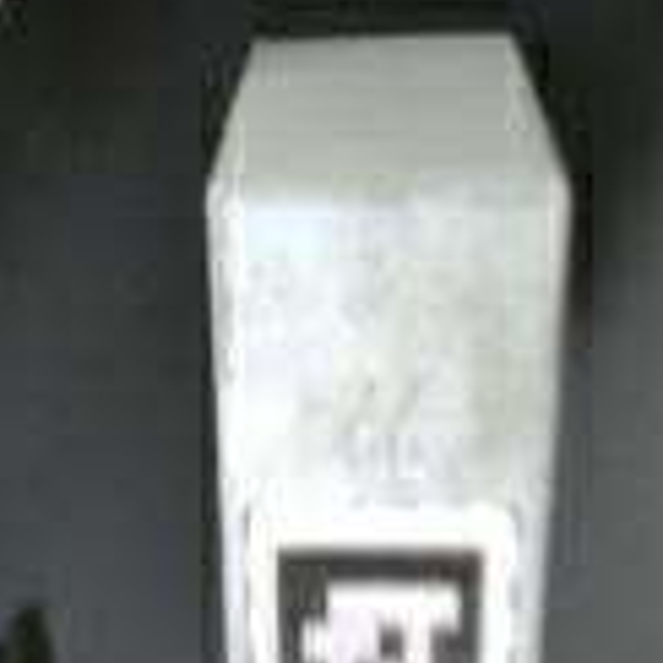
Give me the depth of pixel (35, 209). 10.6 centimeters
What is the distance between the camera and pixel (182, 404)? 11.2 centimeters
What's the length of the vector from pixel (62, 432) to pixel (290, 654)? 4.3 centimeters
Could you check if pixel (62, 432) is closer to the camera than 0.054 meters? Nope
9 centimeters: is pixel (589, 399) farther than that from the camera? Yep
